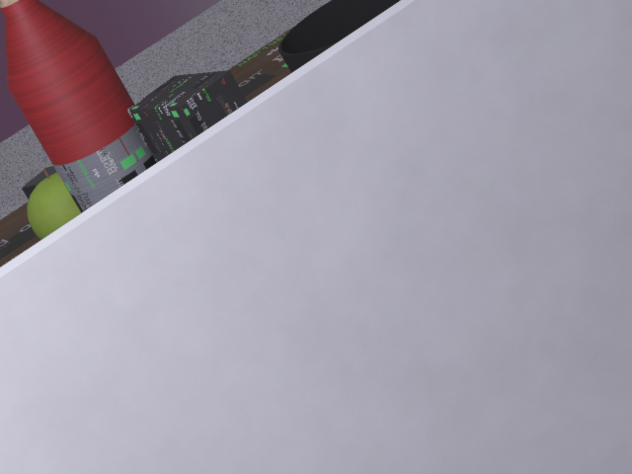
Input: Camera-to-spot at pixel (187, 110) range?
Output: 177 cm.
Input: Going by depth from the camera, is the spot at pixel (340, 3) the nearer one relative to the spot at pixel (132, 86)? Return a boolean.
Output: True
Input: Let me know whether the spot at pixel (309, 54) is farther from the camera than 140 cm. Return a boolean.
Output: True
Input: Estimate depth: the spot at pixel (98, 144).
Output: 184 cm.
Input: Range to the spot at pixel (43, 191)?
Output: 215 cm.
